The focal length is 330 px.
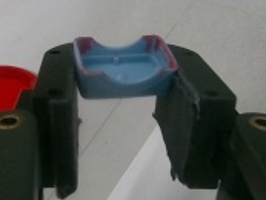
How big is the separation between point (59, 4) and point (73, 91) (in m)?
0.169

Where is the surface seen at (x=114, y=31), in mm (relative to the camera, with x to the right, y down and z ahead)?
(-12, -44, 215)

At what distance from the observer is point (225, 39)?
0.671 ft

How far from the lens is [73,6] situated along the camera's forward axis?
0.233 meters

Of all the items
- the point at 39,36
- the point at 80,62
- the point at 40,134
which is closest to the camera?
the point at 40,134

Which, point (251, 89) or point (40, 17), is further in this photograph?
point (40, 17)

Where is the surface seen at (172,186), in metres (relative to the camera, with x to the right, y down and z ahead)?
(0.017, 0.039, 0.152)

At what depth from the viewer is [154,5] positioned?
227 mm

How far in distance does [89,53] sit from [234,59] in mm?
111

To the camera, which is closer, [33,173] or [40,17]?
[33,173]

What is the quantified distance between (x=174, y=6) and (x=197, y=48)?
4.0 cm

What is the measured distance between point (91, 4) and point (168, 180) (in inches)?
5.44

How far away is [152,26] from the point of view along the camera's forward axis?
21.5cm

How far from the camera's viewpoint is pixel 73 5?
0.768 feet

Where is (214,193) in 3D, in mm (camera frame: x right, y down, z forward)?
(35, 41, 150)

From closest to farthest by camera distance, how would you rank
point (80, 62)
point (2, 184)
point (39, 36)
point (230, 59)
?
point (2, 184)
point (80, 62)
point (230, 59)
point (39, 36)

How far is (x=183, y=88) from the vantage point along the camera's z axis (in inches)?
3.53

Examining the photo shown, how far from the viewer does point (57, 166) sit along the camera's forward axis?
0.082m

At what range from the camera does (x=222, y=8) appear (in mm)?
220

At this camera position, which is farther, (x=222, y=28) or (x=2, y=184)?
(x=222, y=28)

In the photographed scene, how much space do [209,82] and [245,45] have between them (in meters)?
0.123

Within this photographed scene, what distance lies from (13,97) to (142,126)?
7.0 centimetres

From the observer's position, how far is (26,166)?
61 mm
